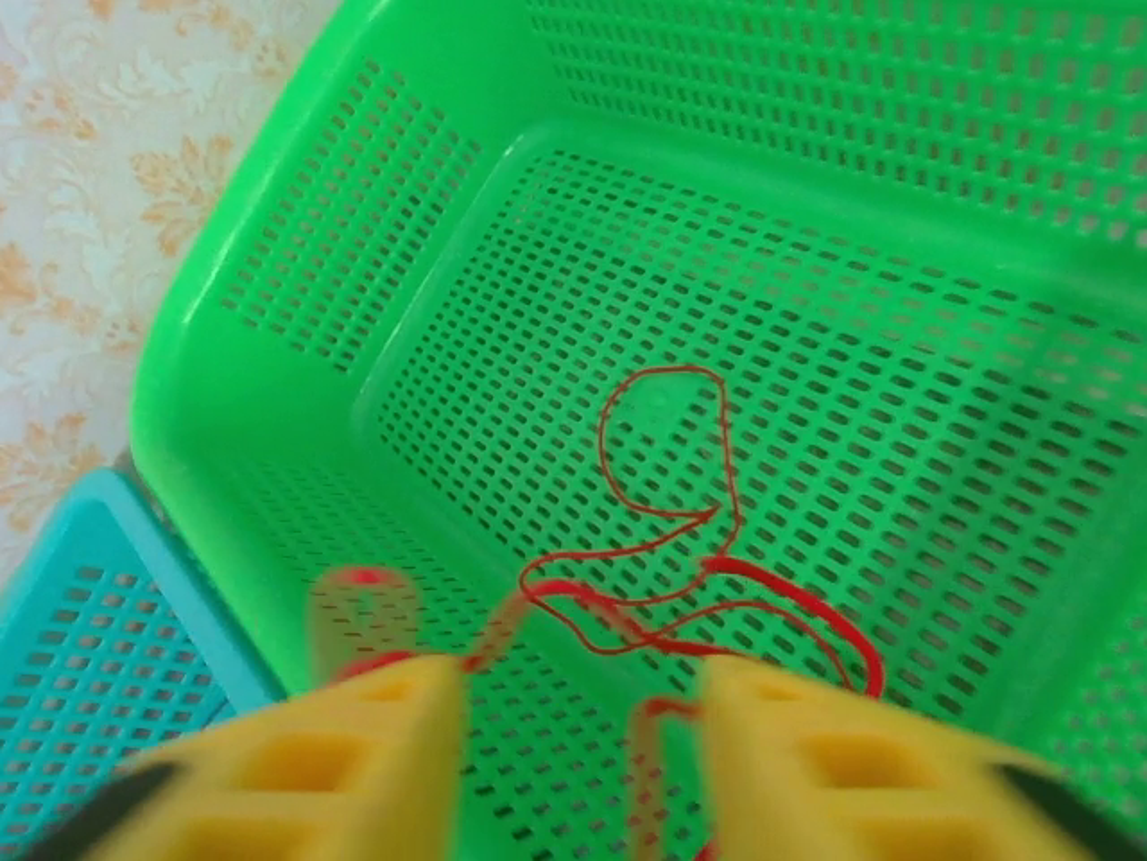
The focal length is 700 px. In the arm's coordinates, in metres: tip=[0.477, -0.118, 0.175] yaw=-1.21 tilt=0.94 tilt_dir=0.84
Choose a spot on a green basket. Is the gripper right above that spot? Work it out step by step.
Green basket: pixel (450, 235)
Spot straight below the gripper: (847, 682)
Error right in the image ≈ -0.165 m
Error up in the image ≈ 0.215 m
Image right, in the arm's axes = (cos(yaw), sin(yaw)) = (cos(-1.21), sin(-1.21)) = (0.353, -0.936)
Image up, in the arm's axes = (-sin(yaw), cos(yaw)) = (0.936, 0.353)
Move = error right × image right + error up × image up = -0.165 × (0.353, -0.936) + 0.215 × (0.936, 0.353) = (0.143, 0.230) m
Goal = tip + move = (0.477, -0.118) + (0.143, 0.230) = (0.620, 0.112) m
Length of the move = √(0.143² + 0.230²) = 0.271 m
Lined up (within 0.02 m)? 0.271 ≥ 0.02, so no
